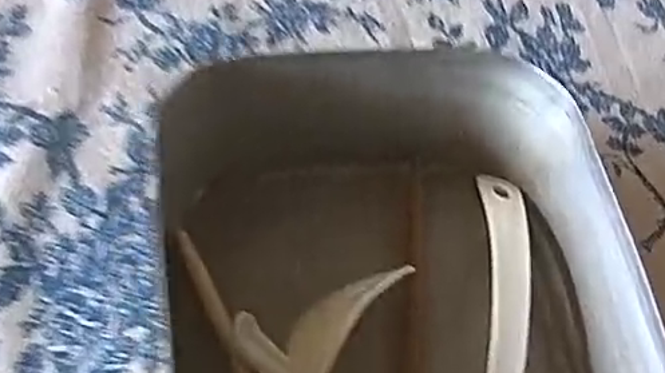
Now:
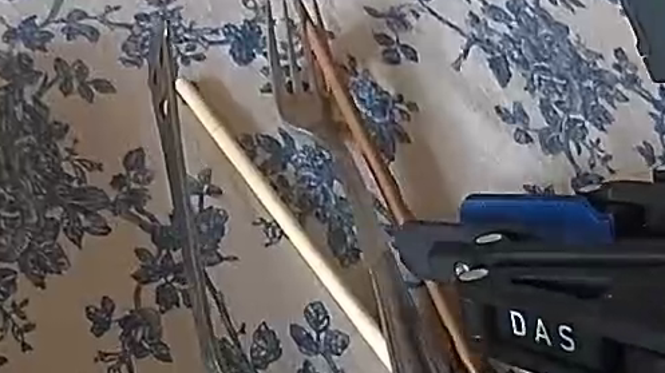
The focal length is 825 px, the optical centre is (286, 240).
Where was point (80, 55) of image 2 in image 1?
out of view
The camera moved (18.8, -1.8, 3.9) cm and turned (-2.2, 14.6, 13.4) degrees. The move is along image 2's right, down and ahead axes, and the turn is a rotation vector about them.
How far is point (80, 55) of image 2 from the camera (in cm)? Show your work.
Same point in image 1: out of view, so can't triangulate
Depth ≈ 30.1 cm
